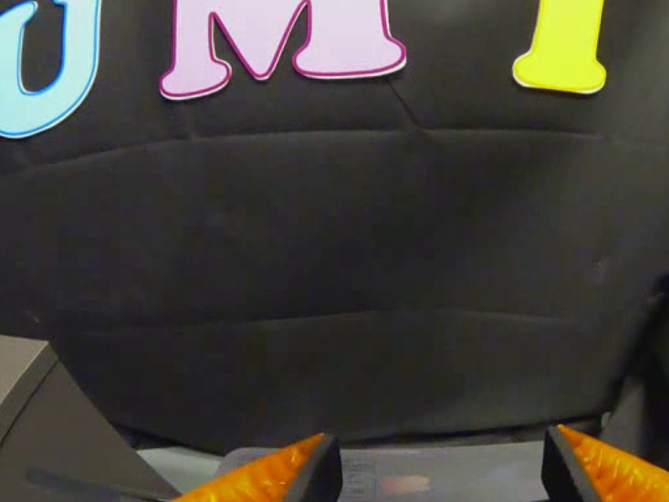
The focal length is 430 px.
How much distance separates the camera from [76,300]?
2.453ft

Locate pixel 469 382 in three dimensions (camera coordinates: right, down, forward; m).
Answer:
(0.259, 0.300, 0.784)

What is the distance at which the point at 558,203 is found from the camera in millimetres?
605

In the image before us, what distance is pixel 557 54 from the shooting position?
0.498 m

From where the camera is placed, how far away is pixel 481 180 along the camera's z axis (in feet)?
1.973

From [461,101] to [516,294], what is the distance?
0.383 meters

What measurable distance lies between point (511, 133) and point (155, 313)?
696 mm

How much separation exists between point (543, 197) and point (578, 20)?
0.330 meters

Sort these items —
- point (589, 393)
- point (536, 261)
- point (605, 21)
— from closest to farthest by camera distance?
point (605, 21) < point (536, 261) < point (589, 393)

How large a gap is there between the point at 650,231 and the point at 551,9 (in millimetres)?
473

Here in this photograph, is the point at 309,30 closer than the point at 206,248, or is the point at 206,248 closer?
the point at 309,30

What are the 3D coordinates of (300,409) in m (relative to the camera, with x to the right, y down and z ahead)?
(-0.085, 0.371, 0.839)

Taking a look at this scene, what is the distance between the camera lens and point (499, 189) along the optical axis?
0.605m

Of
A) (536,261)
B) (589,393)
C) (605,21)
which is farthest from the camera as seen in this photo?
(589,393)

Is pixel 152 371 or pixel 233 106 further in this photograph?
pixel 152 371

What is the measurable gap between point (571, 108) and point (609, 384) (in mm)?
716

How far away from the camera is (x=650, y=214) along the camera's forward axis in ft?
1.953

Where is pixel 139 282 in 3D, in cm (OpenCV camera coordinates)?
(-35.7, 5.7, 71.7)

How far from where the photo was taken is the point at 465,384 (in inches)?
31.05

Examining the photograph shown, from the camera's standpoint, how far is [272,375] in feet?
2.609

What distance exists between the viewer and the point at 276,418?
2.808 ft

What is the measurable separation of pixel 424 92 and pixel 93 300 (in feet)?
2.358

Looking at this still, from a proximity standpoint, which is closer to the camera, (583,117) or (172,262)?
(583,117)
